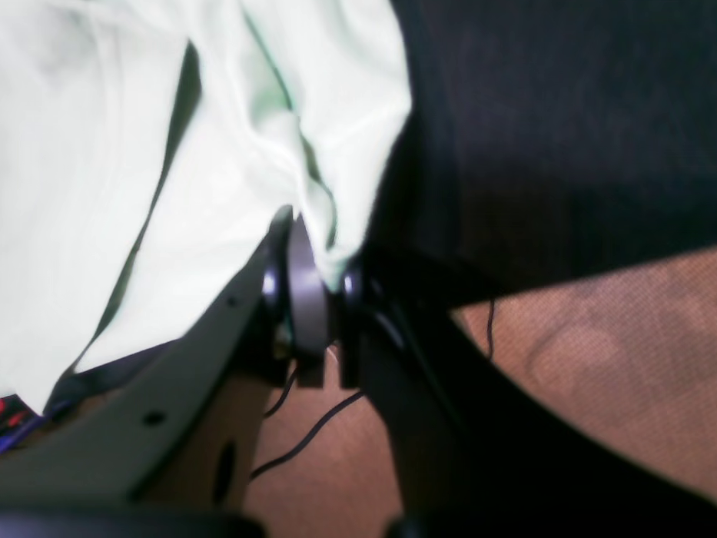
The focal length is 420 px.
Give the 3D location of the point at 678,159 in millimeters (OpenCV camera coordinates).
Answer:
(67, -23, 93)

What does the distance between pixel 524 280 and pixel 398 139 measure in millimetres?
49

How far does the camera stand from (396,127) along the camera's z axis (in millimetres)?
102

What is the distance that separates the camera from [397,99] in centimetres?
10.1

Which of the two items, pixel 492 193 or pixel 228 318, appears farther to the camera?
pixel 492 193

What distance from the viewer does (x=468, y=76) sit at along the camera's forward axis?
0.328 ft

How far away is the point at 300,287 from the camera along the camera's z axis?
91 millimetres

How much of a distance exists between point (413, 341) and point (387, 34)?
0.073 m

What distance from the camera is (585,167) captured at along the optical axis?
0.099 meters

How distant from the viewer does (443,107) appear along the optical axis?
104mm

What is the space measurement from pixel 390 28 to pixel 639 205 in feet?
0.228

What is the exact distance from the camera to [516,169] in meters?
0.104

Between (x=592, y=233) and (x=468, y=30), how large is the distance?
0.180 ft

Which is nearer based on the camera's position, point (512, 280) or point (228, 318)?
point (228, 318)

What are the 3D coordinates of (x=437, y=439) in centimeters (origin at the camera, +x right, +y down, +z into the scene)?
(1.1, 2.5, 6.3)

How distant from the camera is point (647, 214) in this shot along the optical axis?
0.099 metres

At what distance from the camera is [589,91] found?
94 mm

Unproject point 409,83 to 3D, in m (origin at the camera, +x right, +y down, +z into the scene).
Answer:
(0.012, -0.044, 0.101)

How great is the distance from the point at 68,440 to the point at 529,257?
0.102m
